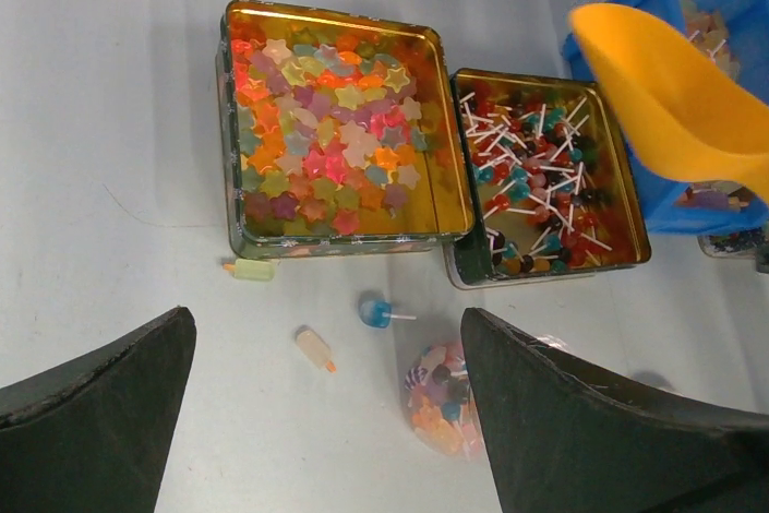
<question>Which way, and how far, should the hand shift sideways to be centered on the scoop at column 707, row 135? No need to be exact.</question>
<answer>Right by 19 centimetres.</answer>
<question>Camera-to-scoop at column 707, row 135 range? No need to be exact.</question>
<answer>23 centimetres.</answer>
